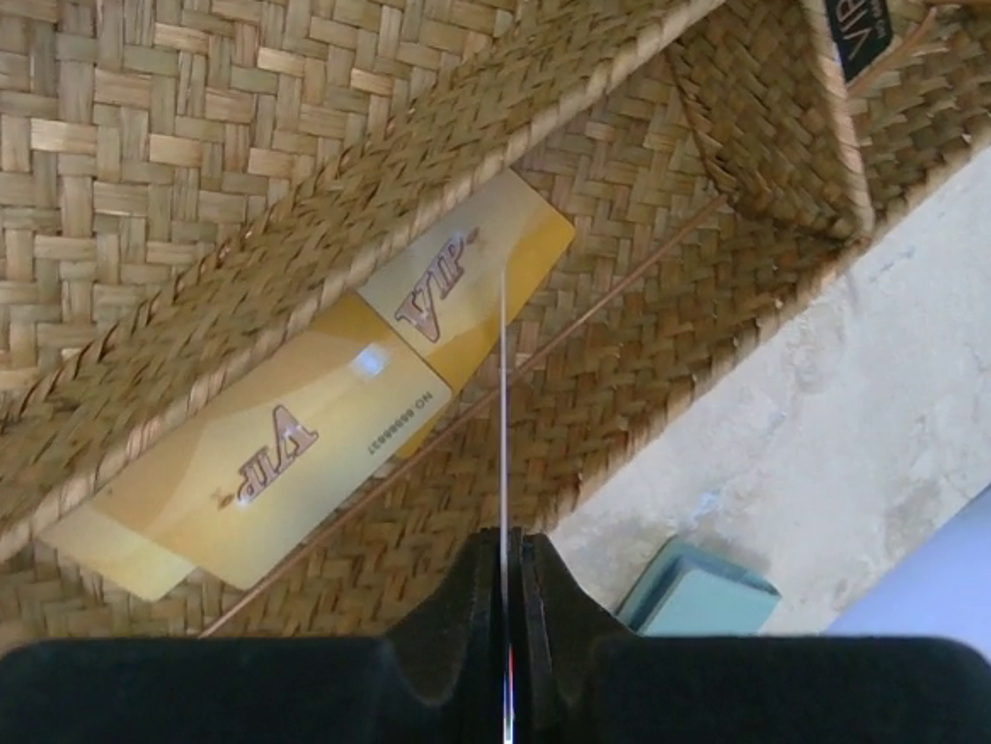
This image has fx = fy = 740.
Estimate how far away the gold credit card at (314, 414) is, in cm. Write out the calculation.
Physical size ~ 8.6 cm
Endpoints: (166, 548), (399, 339)
Size in pixels = sqrt((399 - 166)**2 + (548 - 339)**2) = 313 px
Distance from the camera = focal length * physical size / size in pixels = 740 * 8.6 / 313 = 20.3 cm
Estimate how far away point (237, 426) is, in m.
0.19
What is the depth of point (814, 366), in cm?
30.3
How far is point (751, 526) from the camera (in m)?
0.33
